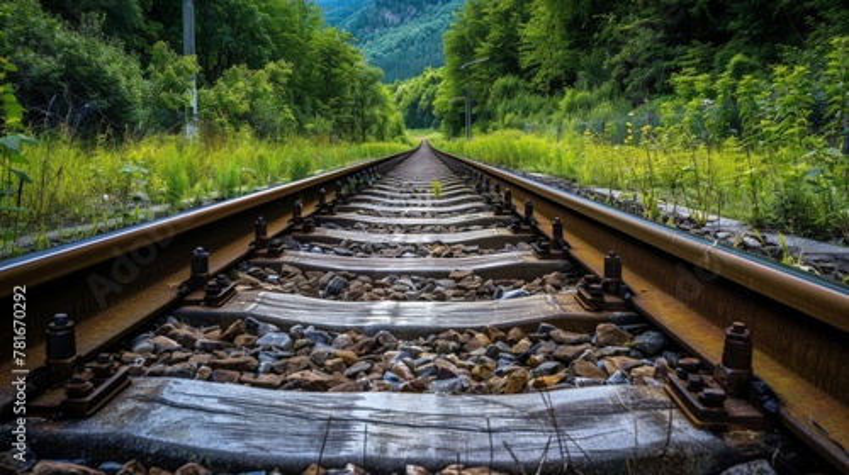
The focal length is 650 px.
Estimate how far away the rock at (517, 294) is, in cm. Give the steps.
Opposite edges: (500, 297), (530, 293)
Actual size ~ 12.8 cm
Size in pixels = sqrt((530 - 500)**2 + (297 - 293)**2) = 30 px
Distance = focal length * actual size / size in pixels = 650 * 12.8 / 30 = 277.3 cm
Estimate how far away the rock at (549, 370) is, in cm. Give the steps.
Opposite edges: (531, 372), (562, 365)
Actual size ~ 9.3 cm
Size in pixels = sqrt((562 - 531)**2 + (372 - 365)**2) = 32 px
Distance = focal length * actual size / size in pixels = 650 * 9.3 / 32 = 188.9 cm
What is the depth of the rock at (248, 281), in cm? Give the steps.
Opposite edges: (237, 280), (263, 286)
Actual size ~ 11.9 cm
Size in pixels = sqrt((263 - 237)**2 + (286 - 280)**2) = 27 px
Distance = focal length * actual size / size in pixels = 650 * 11.9 / 27 = 286.5 cm
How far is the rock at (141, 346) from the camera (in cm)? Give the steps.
Opposite edges: (131, 349), (154, 344)
Actual size ~ 7.4 cm
Size in pixels = sqrt((154 - 131)**2 + (349 - 344)**2) = 24 px
Distance = focal length * actual size / size in pixels = 650 * 7.4 / 24 = 200.4 cm
